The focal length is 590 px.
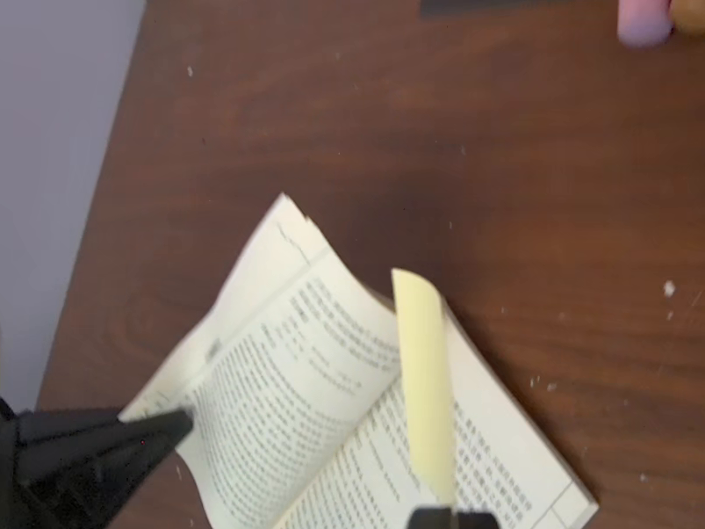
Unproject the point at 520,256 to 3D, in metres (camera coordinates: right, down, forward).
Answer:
(0.090, -0.005, 0.305)

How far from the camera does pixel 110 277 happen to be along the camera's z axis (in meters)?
0.642

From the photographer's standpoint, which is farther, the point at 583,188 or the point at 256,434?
the point at 256,434

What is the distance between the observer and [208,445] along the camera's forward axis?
1.184ft

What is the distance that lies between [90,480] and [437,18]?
1.101ft

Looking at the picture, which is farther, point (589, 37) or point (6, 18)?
point (6, 18)

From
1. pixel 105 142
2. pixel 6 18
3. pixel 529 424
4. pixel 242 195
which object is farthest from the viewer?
pixel 105 142

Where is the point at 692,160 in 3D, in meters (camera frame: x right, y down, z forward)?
(0.157, -0.045, 0.252)

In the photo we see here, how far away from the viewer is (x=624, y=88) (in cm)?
28.1

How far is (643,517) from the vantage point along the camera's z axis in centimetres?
24.3

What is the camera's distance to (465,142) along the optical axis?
0.345m

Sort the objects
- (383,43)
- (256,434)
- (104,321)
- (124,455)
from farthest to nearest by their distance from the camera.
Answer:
(104,321), (383,43), (124,455), (256,434)

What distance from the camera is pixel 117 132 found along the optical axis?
2.392 ft

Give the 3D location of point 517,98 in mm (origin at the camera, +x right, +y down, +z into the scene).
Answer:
(97, -90, 325)

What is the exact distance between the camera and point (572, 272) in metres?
0.283

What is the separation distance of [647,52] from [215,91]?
421mm

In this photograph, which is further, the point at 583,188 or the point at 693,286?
the point at 583,188

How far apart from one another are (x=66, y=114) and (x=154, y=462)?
0.507 metres

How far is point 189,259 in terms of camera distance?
53.7 centimetres

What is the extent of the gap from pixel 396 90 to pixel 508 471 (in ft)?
0.769

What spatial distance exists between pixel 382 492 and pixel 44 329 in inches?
21.80

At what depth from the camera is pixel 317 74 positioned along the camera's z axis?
0.467m

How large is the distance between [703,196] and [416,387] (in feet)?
0.645
